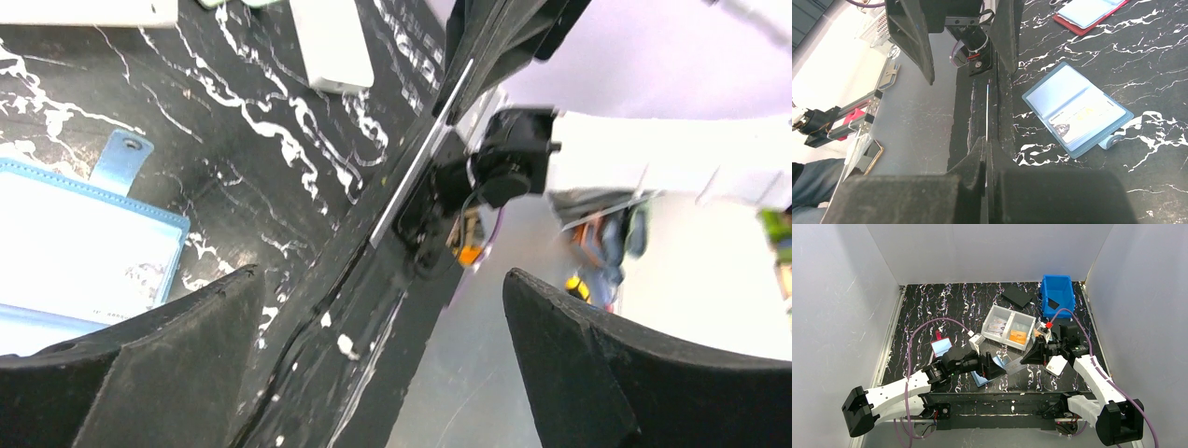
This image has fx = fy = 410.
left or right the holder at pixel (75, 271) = Left.
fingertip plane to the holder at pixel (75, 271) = 4.3 cm.
